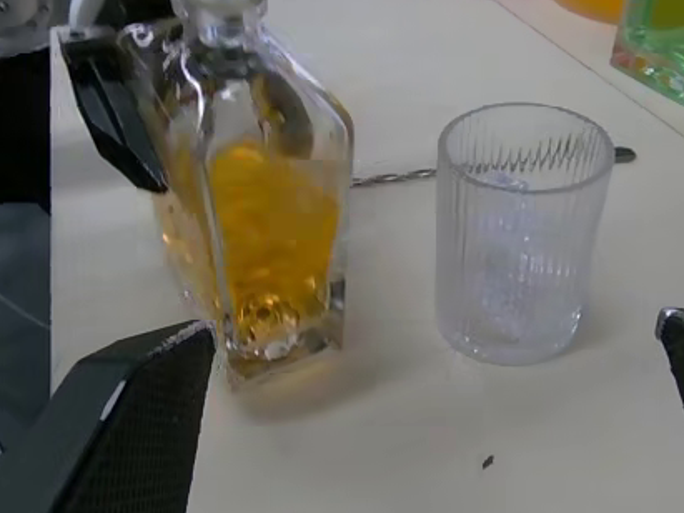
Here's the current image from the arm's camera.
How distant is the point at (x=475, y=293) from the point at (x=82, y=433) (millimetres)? About 218 mm.
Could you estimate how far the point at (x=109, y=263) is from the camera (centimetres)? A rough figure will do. The depth is 36 cm.
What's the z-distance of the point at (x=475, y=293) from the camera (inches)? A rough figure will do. 11 in, roughly.
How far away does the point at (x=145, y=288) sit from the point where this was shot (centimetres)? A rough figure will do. Somewhere near 34 cm.
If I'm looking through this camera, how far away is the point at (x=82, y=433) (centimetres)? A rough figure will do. I'd say 6 cm.
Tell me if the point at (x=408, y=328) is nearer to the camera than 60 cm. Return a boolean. true
